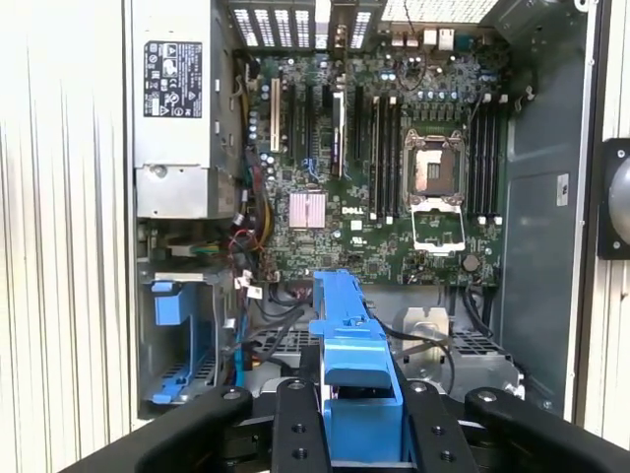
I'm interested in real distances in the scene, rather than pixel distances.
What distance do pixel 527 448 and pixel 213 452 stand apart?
8.0 cm

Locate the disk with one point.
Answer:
[349,345]

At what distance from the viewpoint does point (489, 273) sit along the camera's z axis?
19.96 inches

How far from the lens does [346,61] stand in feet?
1.582

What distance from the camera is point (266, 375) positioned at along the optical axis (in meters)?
0.427

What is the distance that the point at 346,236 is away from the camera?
1.635ft

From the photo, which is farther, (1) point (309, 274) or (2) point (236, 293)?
(1) point (309, 274)

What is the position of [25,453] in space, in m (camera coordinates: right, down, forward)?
(-0.399, 0.292, 0.532)

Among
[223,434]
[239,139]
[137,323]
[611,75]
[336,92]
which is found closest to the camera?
[223,434]

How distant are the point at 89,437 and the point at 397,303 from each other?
0.464 meters

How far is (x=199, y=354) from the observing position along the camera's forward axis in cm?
42.5

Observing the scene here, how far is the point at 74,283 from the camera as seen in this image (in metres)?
0.526

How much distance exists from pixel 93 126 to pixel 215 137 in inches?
10.21

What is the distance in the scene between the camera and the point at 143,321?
14.59 inches

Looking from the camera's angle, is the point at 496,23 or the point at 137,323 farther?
the point at 496,23

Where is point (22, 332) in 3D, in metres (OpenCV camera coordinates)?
(-0.403, 0.125, 0.530)

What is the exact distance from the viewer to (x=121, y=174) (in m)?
0.342

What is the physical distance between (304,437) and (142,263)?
1.055 ft
